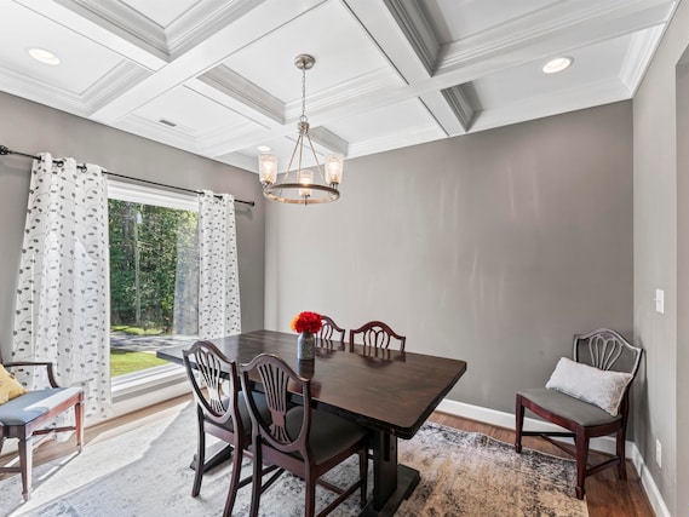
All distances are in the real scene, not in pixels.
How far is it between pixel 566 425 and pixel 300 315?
1.81m

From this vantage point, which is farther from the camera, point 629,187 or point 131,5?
point 629,187

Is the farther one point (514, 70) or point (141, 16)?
point (514, 70)

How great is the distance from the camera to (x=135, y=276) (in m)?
3.37

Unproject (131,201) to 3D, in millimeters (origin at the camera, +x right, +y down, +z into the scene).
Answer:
(-2132, -568, 3316)

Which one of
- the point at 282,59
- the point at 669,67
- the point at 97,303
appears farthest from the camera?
the point at 97,303

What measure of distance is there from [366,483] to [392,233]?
7.40 ft

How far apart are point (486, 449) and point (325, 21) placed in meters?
3.11

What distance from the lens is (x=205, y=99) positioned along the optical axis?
2.78 meters

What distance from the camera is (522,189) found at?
288 cm

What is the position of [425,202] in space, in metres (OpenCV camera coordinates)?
(0.80, -0.55, 3.35)

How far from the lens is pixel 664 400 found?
186 cm

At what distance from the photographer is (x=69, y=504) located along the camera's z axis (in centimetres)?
192

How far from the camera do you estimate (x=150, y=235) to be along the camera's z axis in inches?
138

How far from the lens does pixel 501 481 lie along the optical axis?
2.19 meters

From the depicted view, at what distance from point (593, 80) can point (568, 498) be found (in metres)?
2.82

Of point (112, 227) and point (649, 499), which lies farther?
point (112, 227)

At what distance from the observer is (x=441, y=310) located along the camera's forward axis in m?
3.25

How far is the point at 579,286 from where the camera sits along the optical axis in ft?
8.70

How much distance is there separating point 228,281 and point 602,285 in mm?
3590

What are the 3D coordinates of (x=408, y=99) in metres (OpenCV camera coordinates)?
(0.50, -1.25, 2.66)

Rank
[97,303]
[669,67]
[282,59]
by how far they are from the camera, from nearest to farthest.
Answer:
[669,67] < [282,59] < [97,303]

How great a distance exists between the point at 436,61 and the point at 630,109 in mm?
1542
